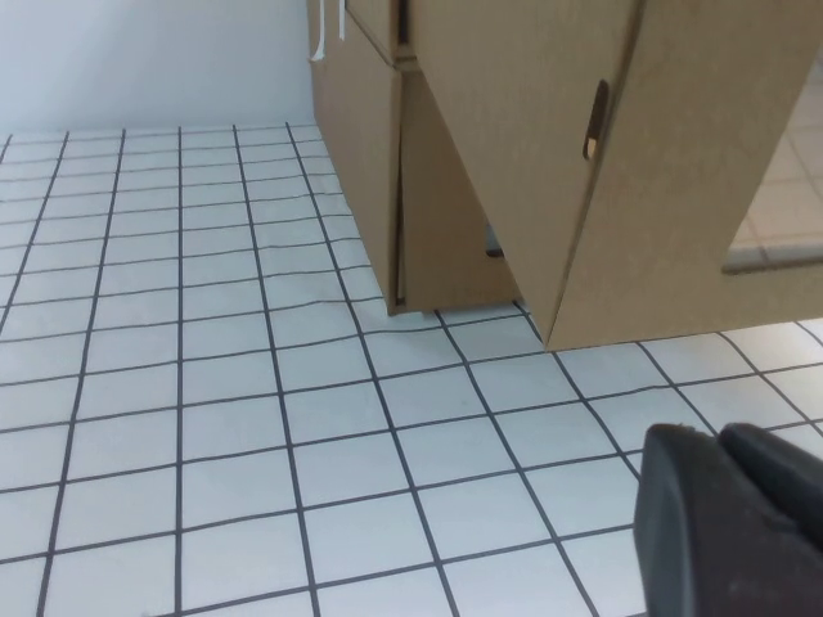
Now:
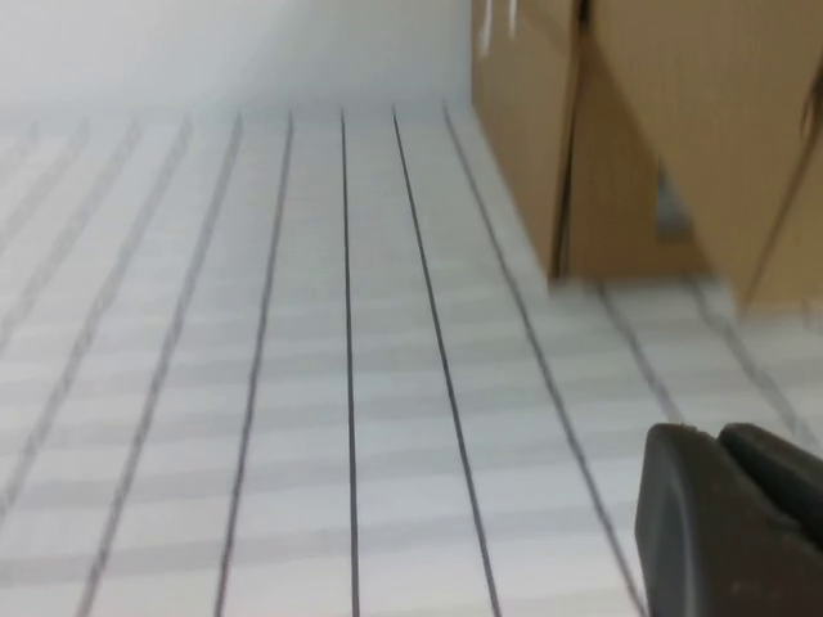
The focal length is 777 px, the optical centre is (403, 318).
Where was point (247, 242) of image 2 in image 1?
[69, 266]
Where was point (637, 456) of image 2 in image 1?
[467, 480]
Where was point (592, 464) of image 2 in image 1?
[424, 491]
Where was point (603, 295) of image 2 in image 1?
[440, 314]
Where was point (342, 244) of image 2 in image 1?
[175, 267]
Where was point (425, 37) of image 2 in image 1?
[263, 49]
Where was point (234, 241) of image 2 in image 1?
[55, 265]
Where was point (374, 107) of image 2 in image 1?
[214, 119]
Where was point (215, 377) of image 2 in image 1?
[26, 420]
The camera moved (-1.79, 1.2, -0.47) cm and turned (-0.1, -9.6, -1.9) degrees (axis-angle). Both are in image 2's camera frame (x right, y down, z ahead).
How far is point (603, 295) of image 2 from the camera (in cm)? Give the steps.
Match in image 1: (440, 314)
Lens distortion: small
Corrected for the turn = (440, 314) rotated by (0.1, 9.6, 1.9) degrees = (573, 316)
Shift in x = 573 − 603 = -30 px
Pixels from centre = 573 − 403 = 170 px
Depth = (focal length × move right − pixels from centre × move ahead) ÷ shift = (777 × (-1.79) − 170 × (-0.47)) ÷ (-30) = (-1390.83 − (-79.9)) ÷ (-30) = -1310.93 ÷ (-30) = 43.7 cm
